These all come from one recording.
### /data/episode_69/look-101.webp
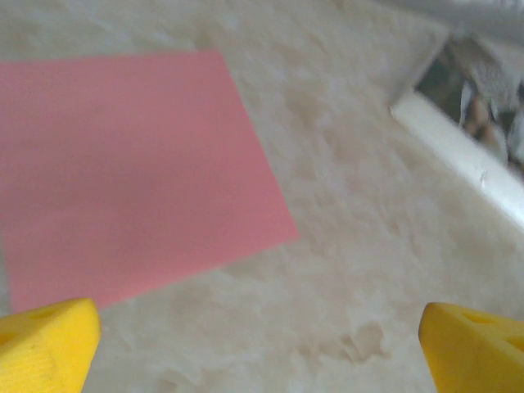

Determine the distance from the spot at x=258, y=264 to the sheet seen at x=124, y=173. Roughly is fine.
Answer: Around 5 in, point to point.
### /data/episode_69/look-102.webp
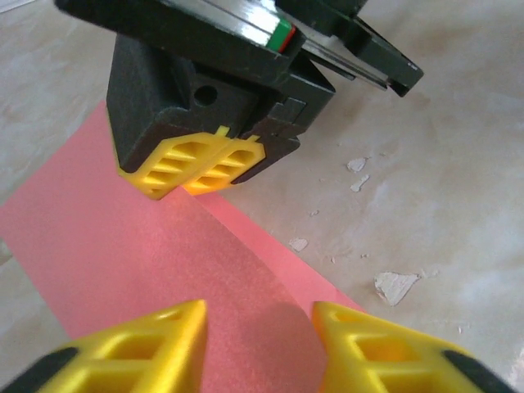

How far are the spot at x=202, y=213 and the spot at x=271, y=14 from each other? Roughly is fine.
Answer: It's about 4 in.
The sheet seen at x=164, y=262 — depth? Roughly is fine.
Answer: Close to 6 in.
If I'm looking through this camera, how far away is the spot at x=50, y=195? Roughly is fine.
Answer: Somewhere near 7 in.
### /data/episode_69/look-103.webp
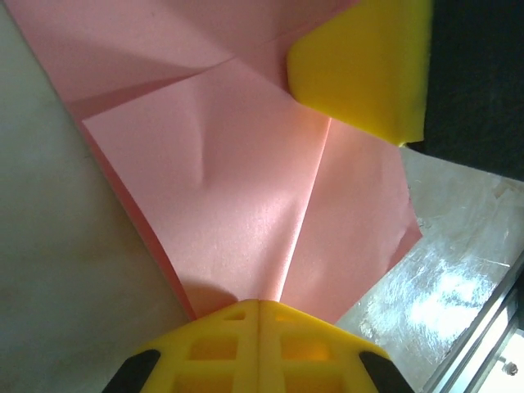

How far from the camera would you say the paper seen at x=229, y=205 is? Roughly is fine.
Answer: The paper seen at x=229, y=205 sits about 3 in away.
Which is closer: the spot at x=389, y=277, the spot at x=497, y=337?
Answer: That would be the spot at x=389, y=277.
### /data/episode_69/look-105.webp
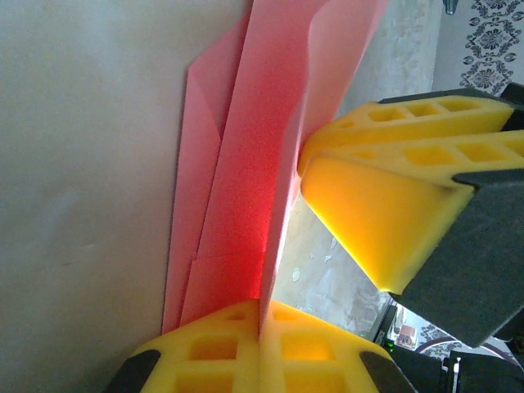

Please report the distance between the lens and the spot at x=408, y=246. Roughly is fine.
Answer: About 3 in from the camera.
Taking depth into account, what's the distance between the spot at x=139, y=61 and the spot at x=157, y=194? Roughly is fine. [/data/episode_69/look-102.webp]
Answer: approx 2 in
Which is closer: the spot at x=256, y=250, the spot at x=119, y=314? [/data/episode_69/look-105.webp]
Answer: The spot at x=119, y=314 is in front.
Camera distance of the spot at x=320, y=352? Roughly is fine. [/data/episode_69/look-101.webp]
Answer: It's 9 in away.
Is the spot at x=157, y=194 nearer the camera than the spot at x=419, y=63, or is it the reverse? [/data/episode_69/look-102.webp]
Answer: The spot at x=157, y=194 is closer.
